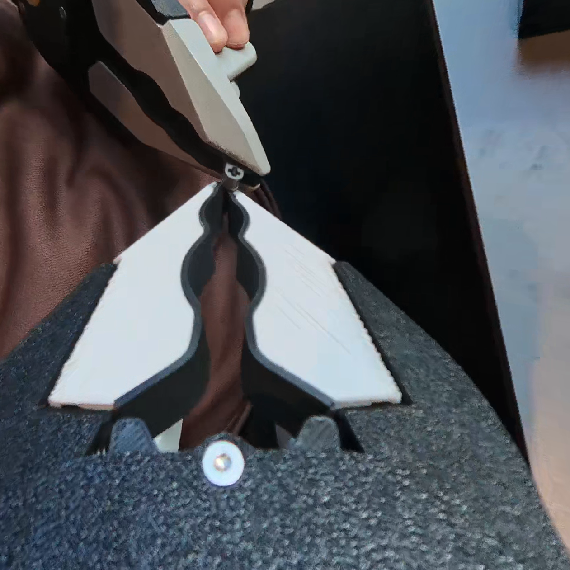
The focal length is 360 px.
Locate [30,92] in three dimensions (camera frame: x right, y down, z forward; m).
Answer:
(-0.140, -0.106, 0.166)

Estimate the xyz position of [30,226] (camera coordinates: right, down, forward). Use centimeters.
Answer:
(-11.9, -2.8, 15.0)

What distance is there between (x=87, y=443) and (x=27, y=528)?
13 mm

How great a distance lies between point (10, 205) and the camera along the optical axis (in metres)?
0.148

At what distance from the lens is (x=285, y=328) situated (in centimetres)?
8.1

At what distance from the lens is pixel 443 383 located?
0.076 metres

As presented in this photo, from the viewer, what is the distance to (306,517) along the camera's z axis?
53mm

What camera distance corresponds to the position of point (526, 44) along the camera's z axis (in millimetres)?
137

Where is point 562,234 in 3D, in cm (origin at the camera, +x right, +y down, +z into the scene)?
(8.3, -1.8, 12.5)

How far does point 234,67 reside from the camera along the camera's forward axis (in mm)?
141

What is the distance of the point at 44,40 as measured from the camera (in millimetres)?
147

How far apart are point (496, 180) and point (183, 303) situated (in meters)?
0.116

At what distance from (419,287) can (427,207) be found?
57 mm

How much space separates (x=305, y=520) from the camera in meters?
0.052

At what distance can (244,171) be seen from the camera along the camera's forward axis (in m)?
0.142
